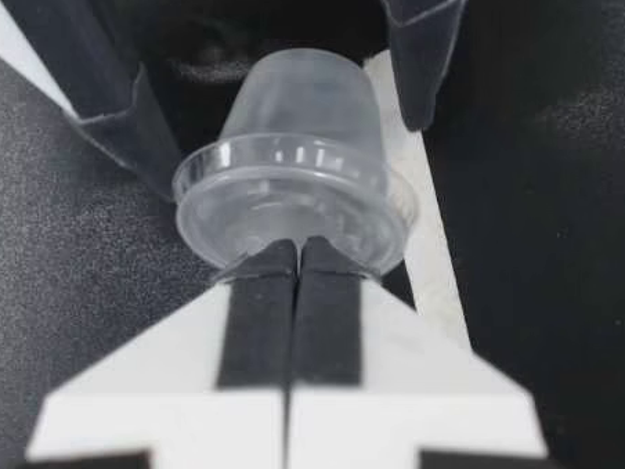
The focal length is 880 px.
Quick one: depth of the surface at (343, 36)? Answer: 192 millimeters, roughly.
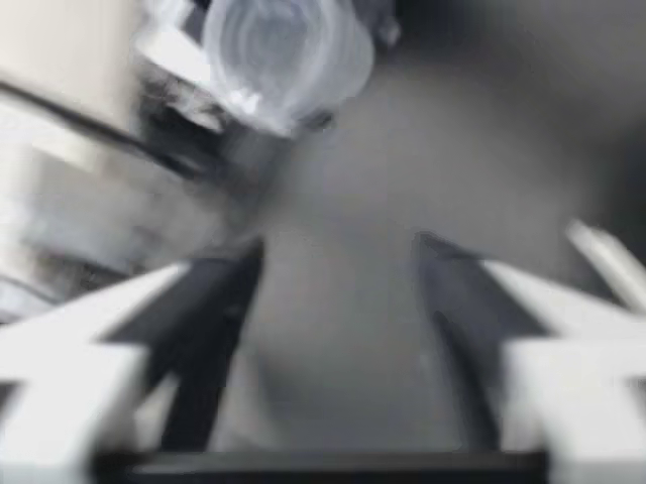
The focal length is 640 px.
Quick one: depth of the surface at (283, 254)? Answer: 512 millimeters, roughly.
